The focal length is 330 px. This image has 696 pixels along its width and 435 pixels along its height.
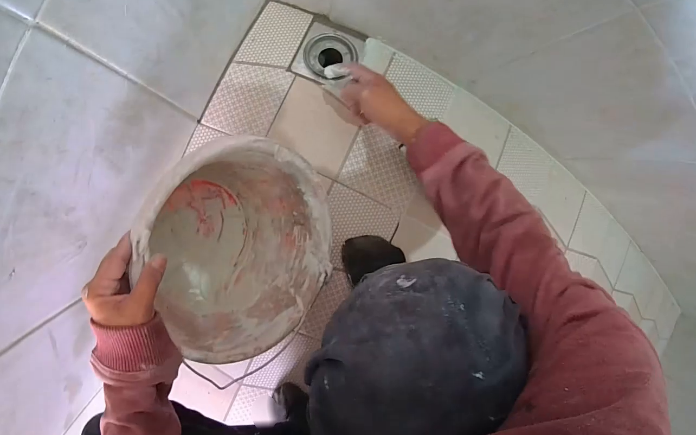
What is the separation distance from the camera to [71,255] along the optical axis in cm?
24.6

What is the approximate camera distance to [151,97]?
293mm

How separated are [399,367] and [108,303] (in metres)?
0.233

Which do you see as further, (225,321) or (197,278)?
(197,278)

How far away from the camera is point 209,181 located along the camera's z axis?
1.466 feet

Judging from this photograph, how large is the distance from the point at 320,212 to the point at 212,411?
1.435 feet

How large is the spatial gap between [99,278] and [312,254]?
25.7 centimetres

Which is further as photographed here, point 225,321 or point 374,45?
point 374,45

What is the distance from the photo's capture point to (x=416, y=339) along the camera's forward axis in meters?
0.138

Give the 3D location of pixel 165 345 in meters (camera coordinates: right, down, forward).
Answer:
(-0.160, 0.112, 0.247)

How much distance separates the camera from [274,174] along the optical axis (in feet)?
1.303

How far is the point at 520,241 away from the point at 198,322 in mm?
367

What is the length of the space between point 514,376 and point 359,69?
15.02 inches

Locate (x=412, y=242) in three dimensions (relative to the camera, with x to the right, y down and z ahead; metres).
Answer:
(0.107, 0.039, 0.543)

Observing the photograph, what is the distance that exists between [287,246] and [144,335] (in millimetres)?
243

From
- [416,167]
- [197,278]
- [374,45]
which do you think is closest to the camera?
[416,167]

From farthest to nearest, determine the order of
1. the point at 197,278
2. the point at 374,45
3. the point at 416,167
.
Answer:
the point at 374,45 > the point at 197,278 > the point at 416,167

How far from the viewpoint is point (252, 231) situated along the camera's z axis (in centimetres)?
49.7

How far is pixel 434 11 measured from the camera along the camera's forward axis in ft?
1.189

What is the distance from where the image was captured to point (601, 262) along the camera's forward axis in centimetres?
62.6

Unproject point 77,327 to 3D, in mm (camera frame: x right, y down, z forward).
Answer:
(-334, 131, 296)

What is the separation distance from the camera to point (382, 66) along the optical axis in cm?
51.5
